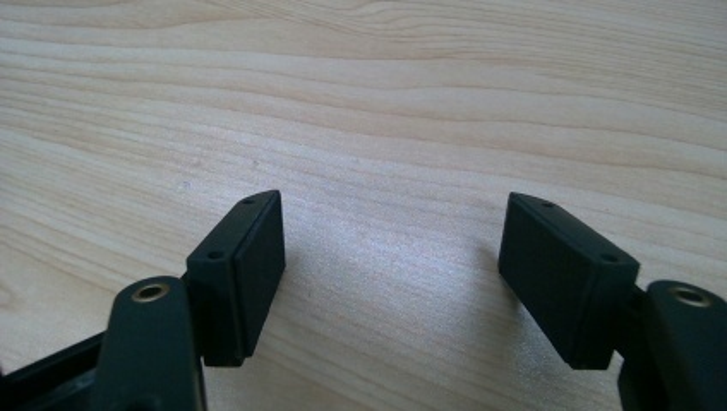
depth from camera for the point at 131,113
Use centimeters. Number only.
13.4
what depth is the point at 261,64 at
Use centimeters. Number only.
14.7
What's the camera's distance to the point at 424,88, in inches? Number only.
5.6
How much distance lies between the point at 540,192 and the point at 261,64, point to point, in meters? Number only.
0.114
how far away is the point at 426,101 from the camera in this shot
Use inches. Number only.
5.5
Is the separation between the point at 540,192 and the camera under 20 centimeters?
Yes
